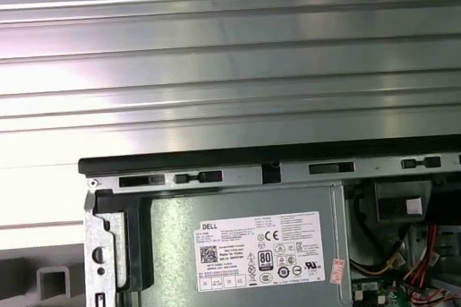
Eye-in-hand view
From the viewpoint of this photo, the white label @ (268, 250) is 22cm away.
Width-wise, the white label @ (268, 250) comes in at 4cm.
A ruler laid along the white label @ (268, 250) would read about 8cm.
